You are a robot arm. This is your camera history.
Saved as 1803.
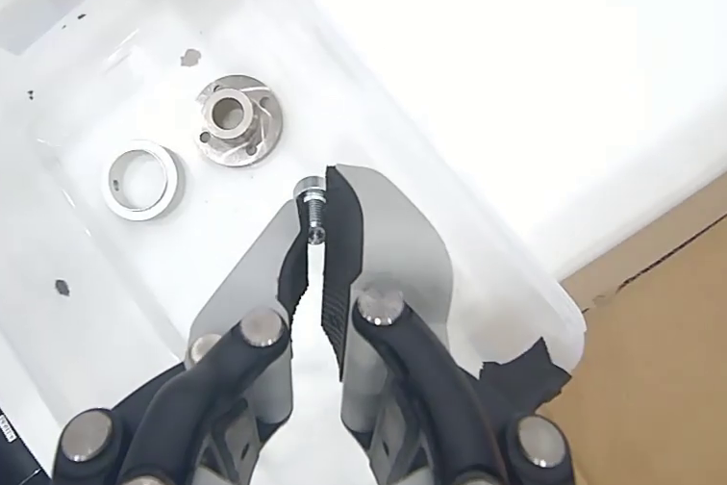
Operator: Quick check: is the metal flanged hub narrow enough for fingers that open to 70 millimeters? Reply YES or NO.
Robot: YES
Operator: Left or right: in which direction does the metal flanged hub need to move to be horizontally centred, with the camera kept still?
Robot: Right
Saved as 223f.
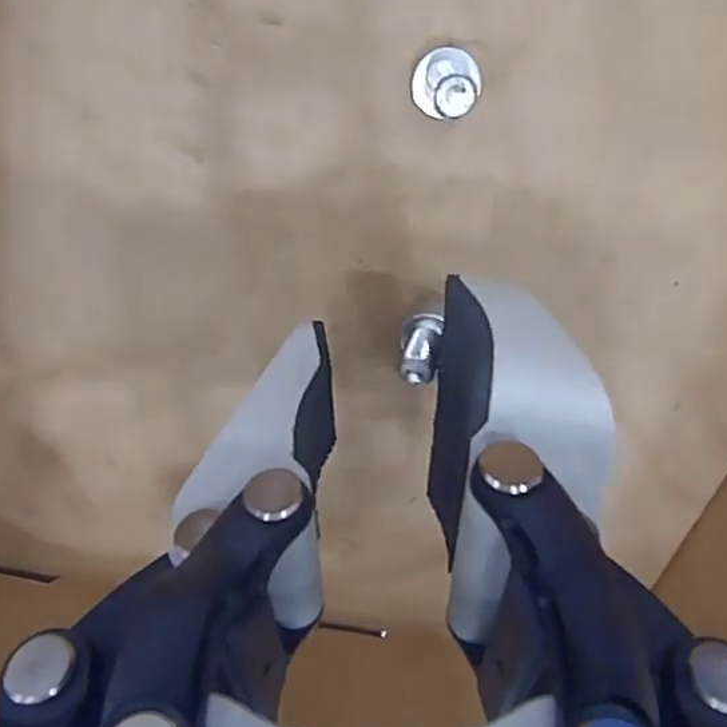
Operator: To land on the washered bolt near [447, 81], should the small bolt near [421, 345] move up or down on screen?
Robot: Up
